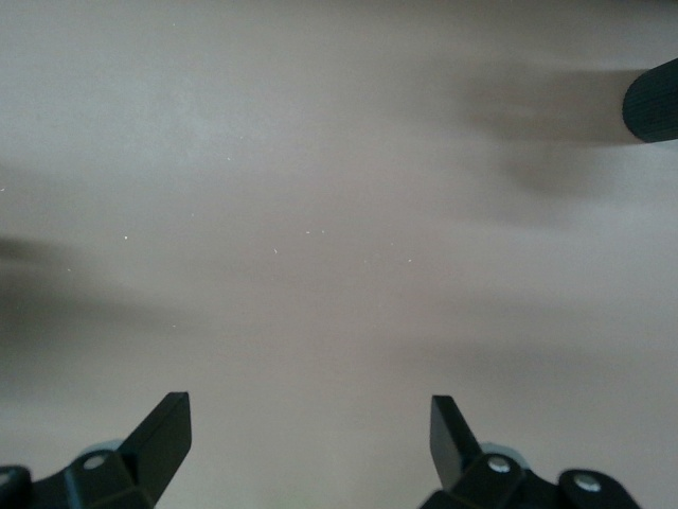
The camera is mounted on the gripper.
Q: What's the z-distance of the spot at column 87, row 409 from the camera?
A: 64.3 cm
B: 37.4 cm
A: A: 64.3 cm
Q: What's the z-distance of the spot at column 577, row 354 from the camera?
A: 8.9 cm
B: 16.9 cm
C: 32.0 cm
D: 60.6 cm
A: D: 60.6 cm
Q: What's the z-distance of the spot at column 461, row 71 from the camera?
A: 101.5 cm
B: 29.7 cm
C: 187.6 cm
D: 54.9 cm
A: D: 54.9 cm
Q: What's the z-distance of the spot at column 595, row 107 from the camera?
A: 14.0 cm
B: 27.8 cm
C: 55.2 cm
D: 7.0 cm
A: C: 55.2 cm
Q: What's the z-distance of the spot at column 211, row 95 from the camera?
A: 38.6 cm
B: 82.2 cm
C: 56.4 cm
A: C: 56.4 cm
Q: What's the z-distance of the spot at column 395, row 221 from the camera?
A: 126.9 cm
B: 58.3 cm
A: B: 58.3 cm
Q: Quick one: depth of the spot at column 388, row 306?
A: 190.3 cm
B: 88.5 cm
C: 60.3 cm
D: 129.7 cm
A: C: 60.3 cm
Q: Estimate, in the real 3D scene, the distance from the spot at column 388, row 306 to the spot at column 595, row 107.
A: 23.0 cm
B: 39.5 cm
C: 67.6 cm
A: B: 39.5 cm
